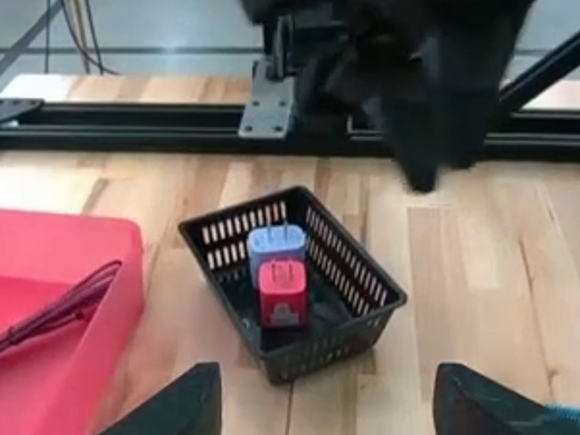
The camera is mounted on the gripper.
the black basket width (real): 11.2 centimeters
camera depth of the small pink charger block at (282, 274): 45.9 centimeters
